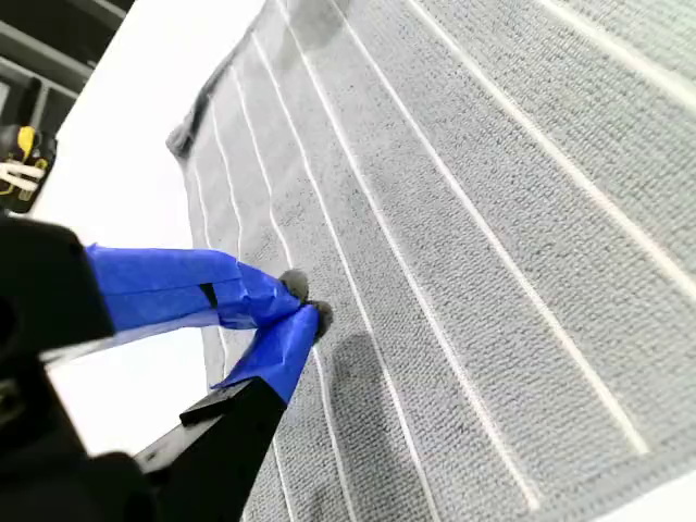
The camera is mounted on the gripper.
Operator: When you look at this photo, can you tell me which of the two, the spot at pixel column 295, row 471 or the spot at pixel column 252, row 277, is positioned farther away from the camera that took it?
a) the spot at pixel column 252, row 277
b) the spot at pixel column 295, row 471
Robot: b) the spot at pixel column 295, row 471
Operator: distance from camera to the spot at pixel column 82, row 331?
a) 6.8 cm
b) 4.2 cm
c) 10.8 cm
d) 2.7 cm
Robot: a) 6.8 cm
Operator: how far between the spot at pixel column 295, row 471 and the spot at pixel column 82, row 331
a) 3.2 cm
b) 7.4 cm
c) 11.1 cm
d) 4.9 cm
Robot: c) 11.1 cm
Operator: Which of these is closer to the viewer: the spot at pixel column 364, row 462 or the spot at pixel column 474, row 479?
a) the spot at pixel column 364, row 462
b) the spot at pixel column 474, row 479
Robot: b) the spot at pixel column 474, row 479
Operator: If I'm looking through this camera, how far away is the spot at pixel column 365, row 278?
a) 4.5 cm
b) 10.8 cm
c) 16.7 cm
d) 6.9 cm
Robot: c) 16.7 cm
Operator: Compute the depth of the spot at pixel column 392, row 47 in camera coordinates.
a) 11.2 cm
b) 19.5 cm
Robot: b) 19.5 cm
